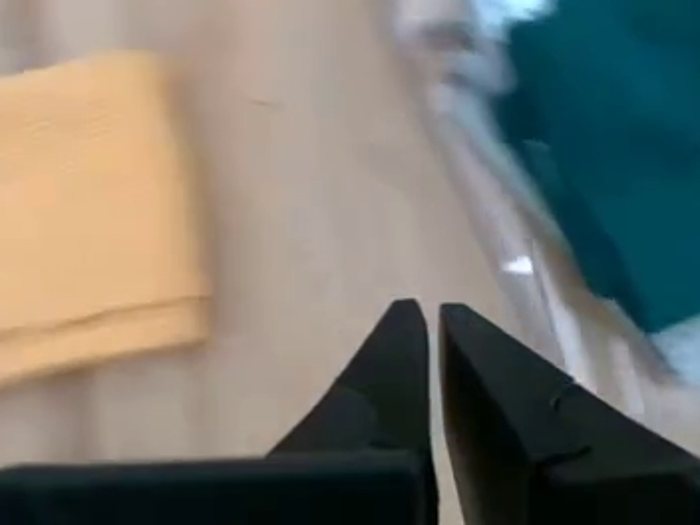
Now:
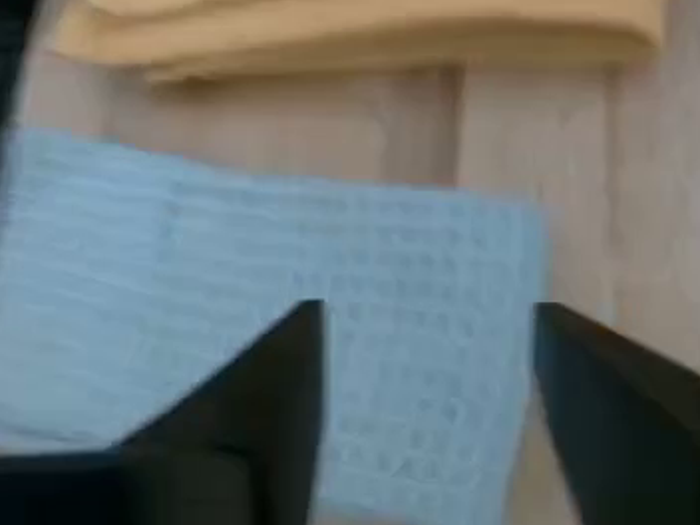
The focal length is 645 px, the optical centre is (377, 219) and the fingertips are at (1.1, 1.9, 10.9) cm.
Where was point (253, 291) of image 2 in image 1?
out of view
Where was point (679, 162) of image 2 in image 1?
[244, 406]
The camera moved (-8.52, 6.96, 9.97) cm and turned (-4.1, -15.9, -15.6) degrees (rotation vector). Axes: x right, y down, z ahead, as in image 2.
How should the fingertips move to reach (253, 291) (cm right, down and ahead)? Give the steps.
Same point in image 1: out of view, so can't triangulate
Depth by eye ≈ 20.0 cm
Right of the camera = (x - centre x) * depth / focal length = (253 - 377) * 20.0 / 645 = -3.8 cm
Down from the camera = (y - centre y) * depth / focal length = (291 - 219) * 20.0 / 645 = 2.2 cm
Offset = (right, down, depth) - fingertips = (-3.8, 2.2, 20.0) - (1.1, 1.9, 10.9) = (-4.9, 0.3, 9.1) cm
Is that point where the fingertips would close? no
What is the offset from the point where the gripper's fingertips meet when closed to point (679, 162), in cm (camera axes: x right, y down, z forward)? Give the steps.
Same point in image 1: (244, 406)
Lens distortion: small
With the camera's turn undone = (244, 406) rotated by (4.1, 15.9, 15.6) degrees = (386, 336)
Parallax in x = 386 - 679 = -293 px
Pixels from centre = 386 - 377 = 9 px
Depth = (focal length * move right - pixels from centre * move ahead) / parallax = (645 * (-8.52) - 9 * 9.97) / (-293) = (-5495.4 - 89.73) / (-293) = -5585.13 / (-293) = 19.1 cm
Right of the camera = (x - centre x) * depth / focal length = (679 - 377) * 19.1 / 645 = 8.9 cm
Down from the camera = (y - centre y) * depth / focal length = (162 - 219) * 19.1 / 645 = -1.7 cm
Offset = (right, down, depth) - fingertips = (8.9, -1.7, 19.1) - (1.1, 1.9, 10.9) = (7.8, -3.6, 8.2) cm
Is that point where the fingertips would close? no
